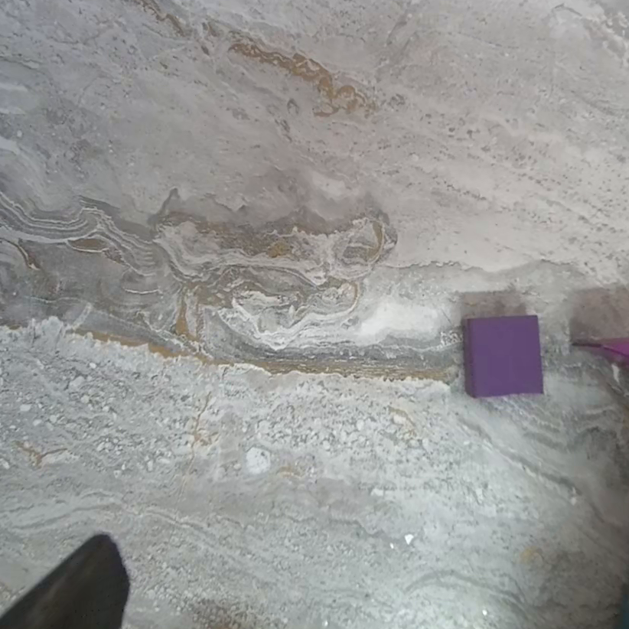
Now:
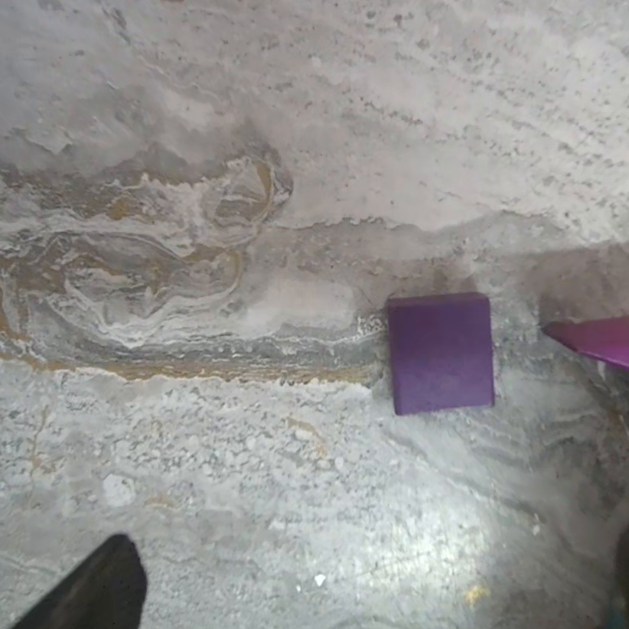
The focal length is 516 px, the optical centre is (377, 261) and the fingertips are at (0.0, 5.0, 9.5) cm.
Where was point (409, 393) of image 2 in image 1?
[481, 383]
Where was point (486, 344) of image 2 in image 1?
[535, 350]
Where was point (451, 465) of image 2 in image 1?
[509, 446]
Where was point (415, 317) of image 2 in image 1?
[483, 329]
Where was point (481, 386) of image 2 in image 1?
[533, 379]
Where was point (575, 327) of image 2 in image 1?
[595, 342]
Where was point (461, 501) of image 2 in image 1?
[517, 476]
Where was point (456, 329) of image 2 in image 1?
[513, 338]
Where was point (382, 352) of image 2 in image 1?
[458, 358]
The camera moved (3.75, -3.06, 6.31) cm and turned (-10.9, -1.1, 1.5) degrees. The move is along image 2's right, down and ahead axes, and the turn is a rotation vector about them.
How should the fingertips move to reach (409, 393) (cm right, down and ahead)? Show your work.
In image 1: (481, 383)
Lens distortion: small
Without the rotation = (481, 383) rotated by (10.9, 1.1, -1.5) degrees = (490, 280)
Shift in y = 280 - 393 = -113 px
Pixels from centre = 280 - 261 = 19 px
Depth = (focal length × move down - pixels from centre × move ahead) / shift = (516 × (-3.06) - 19 × 6.31) / (-113) = (-1578.96 - 119.89) / (-113) = -1698.85 / (-113) = 15.0 cm
Right of the camera ≈ 0.9 cm
Down from the camera ≈ 3.6 cm
From the fingertips = (right, down, depth) - fingertips = (0.9, 3.6, 15.0) - (0.0, 5.0, 9.5) = (0.9, -1.4, 5.5) cm
Between the fingers? no
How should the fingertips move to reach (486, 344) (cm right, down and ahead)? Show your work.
In image 1: (535, 350)
Lens distortion: small
Without the rotation = (535, 350) rotated by (10.9, 1.1, -1.5) degrees = (545, 247)
Shift in y = 247 - 344 = -97 px
Pixels from centre = 247 - 261 = -14 px
Depth = (focal length × move down - pixels from centre × move ahead) / shift = (516 × (-3.06) - (-14) × 6.31) / (-97) = (-1578.96 - (-88.34)) / (-97) = -1490.62 / (-97) = 15.4 cm
Right of the camera ≈ 3.2 cm
Down from the camera ≈ 2.3 cm
From the fingertips = (right, down, depth) - fingertips = (3.2, 2.3, 15.4) - (0.0, 5.0, 9.5) = (3.2, -2.7, 5.9) cm
Between the fingers? no
